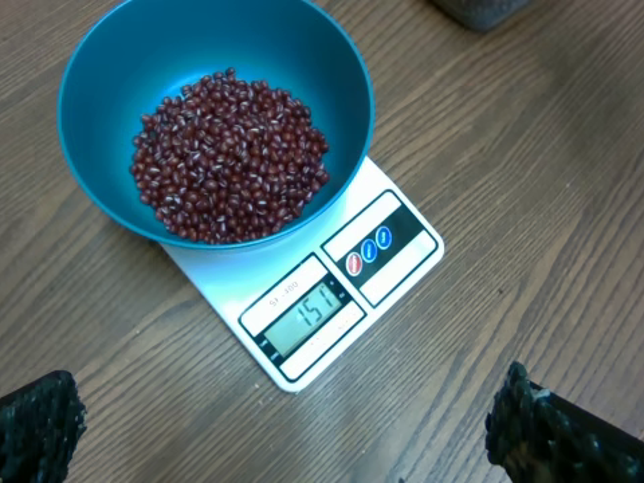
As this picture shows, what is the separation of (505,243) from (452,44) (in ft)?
0.60

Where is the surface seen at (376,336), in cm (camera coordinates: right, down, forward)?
(3.7, 6.5, 30.4)

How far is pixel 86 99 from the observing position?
23.8 cm

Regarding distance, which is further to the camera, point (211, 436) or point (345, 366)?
point (345, 366)

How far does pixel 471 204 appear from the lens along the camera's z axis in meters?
0.34

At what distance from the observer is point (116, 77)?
257 mm

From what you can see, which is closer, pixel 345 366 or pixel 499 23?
pixel 345 366

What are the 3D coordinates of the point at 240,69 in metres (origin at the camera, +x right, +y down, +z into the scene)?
(-0.057, -0.121, 0.303)

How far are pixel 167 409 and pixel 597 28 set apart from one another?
1.588 feet

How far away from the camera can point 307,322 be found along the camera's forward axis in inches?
11.22

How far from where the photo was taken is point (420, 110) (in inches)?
14.27

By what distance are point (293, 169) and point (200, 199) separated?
0.202 feet

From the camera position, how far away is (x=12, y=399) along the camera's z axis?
73 millimetres

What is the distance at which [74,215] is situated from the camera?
0.992ft

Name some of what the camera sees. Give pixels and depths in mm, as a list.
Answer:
- white scale (226, 274): 285 mm
- desk (561, 160): 364 mm
- teal bowl (99, 81): 246 mm
- display (306, 311): 286 mm

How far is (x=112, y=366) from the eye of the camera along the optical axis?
276 mm

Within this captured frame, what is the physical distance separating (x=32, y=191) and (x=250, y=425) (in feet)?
0.75

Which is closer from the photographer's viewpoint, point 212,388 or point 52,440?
point 52,440
